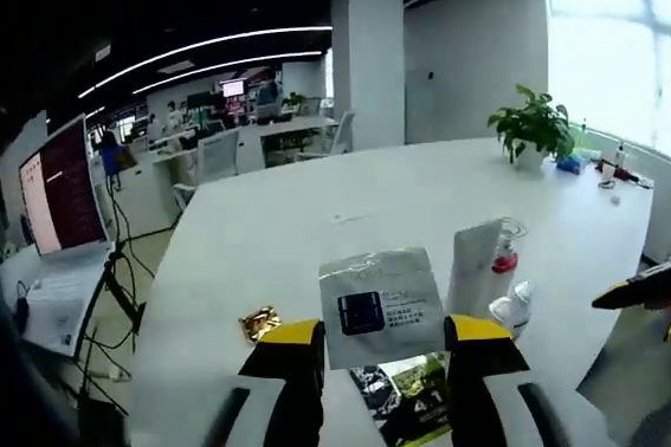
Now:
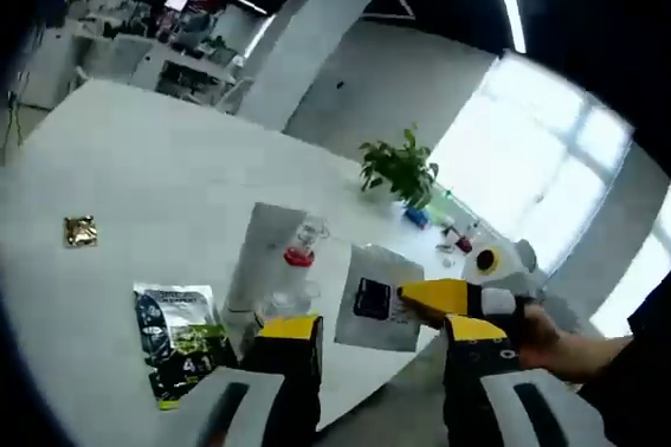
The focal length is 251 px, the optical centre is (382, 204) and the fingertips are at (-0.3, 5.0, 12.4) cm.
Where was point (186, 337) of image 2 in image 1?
[410, 381]
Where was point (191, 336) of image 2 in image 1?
[415, 378]
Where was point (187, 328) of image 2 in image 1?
[410, 371]
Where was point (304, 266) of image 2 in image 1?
[511, 269]
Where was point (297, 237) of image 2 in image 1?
[499, 246]
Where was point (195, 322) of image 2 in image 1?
[417, 362]
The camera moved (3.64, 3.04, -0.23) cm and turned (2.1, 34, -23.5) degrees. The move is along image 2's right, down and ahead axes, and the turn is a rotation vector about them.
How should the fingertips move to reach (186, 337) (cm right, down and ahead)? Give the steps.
Same point in image 1: (410, 381)
Lens distortion: too large to triangulate
Estimated depth ≈ 18.5 cm
Right of the camera ≈ -22.0 cm
Down from the camera ≈ 14.9 cm
Offset = (right, down, depth) - fingertips = (-22.0, 14.9, 18.5) - (-0.3, 5.0, 12.4) = (-21.7, 9.9, 6.1) cm
If I closed now, would that point be between the fingertips? no
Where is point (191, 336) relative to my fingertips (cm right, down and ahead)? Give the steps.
Same point in image 1: (415, 378)
Lens distortion: too large to triangulate
Estimated depth ≈ 19.2 cm
Right of the camera ≈ -21.8 cm
Down from the camera ≈ 15.0 cm
Offset = (right, down, depth) - fingertips = (-21.8, 15.0, 19.2) - (-0.3, 5.0, 12.4) = (-21.5, 10.0, 6.8) cm
If I closed now, would that point be between the fingertips? no
